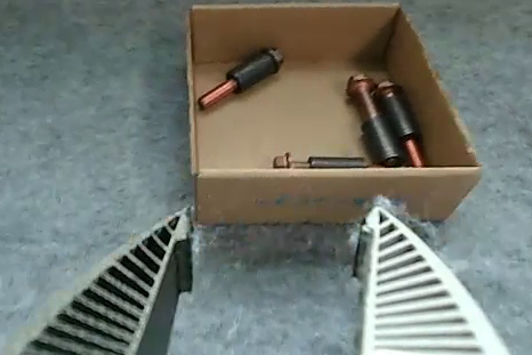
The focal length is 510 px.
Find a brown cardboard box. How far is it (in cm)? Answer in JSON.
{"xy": [297, 112], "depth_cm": 36.2}
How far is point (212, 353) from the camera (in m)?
0.258
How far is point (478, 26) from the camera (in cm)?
43.0
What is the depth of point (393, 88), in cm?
35.3
